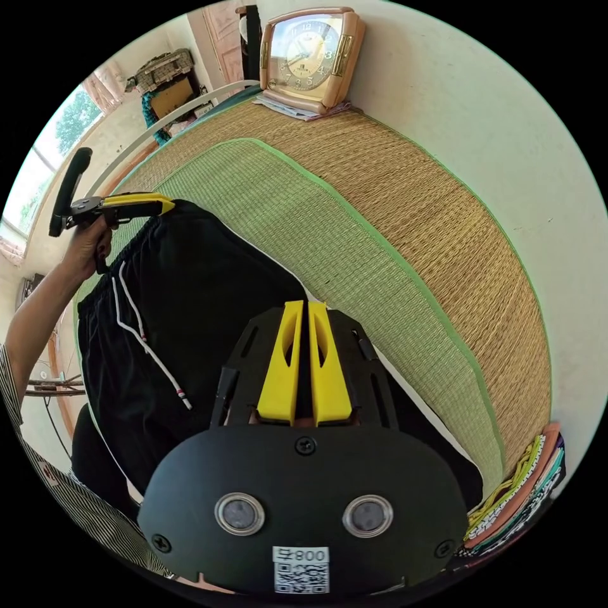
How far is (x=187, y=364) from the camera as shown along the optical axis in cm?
19.2

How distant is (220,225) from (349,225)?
18.0cm

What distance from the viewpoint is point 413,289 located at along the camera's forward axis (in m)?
0.202

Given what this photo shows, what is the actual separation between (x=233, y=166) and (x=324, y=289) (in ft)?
0.989

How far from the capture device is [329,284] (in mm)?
211

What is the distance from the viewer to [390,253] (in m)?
0.210

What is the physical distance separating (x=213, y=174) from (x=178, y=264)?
207 mm

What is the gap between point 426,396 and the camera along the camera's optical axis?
7.12 inches

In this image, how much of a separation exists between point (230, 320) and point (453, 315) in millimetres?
288

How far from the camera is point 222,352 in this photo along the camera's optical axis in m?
0.192

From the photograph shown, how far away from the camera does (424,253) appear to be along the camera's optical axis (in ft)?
0.684

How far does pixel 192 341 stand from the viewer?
7.72 inches

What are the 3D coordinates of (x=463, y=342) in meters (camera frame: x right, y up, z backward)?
(0.214, -0.046, -0.185)

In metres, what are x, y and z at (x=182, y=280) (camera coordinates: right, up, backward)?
(-0.170, 0.040, -0.208)

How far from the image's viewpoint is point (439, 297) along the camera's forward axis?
20.0cm

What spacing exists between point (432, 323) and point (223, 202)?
14.14 inches

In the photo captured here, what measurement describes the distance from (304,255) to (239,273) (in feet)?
0.276

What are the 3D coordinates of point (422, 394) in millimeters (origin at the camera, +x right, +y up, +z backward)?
(146, -108, -182)
